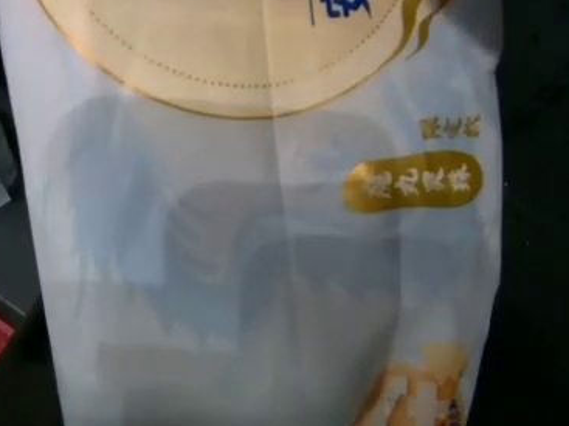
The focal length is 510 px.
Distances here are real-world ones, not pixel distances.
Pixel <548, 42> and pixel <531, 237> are 14.4 centimeters apart.
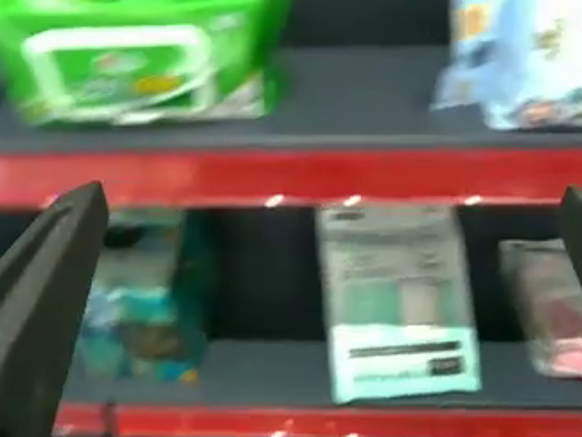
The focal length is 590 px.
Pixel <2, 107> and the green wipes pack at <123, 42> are 14.3 centimeters apart.
